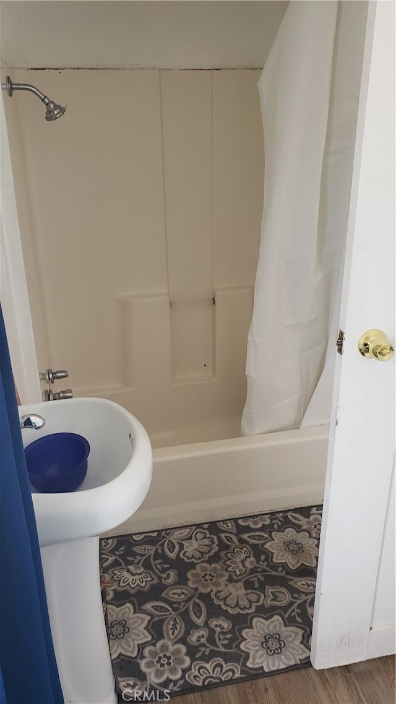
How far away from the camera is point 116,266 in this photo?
2.29m

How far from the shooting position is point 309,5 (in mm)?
1448

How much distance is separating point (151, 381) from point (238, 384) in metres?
0.44

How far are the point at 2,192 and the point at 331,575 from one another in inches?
50.2

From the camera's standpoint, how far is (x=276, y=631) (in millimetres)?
1503

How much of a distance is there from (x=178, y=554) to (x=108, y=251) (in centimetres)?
128

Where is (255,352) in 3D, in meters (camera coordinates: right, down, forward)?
(0.21, 0.00, 1.86)

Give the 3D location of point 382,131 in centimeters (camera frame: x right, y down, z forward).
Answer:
(34, -40, 95)

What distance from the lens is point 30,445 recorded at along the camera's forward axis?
3.82 ft

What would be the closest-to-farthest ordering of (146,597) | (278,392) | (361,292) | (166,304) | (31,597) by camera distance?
(31,597), (361,292), (146,597), (278,392), (166,304)

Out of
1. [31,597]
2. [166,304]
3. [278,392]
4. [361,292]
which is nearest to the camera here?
[31,597]

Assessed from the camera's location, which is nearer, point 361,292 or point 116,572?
point 361,292

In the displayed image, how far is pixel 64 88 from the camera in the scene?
6.56ft

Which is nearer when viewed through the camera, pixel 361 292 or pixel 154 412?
pixel 361 292

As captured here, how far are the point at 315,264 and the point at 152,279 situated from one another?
820 millimetres

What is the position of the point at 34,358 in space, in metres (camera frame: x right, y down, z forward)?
(-0.49, 0.02, 1.56)

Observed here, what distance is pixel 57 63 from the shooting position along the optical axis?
1.95 metres

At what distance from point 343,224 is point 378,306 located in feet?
2.47

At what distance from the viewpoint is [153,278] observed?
2342 millimetres

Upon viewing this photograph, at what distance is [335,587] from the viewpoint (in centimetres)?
130

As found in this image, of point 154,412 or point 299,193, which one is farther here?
point 154,412

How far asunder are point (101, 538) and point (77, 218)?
1.28 meters

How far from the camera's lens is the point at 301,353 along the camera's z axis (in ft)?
6.28
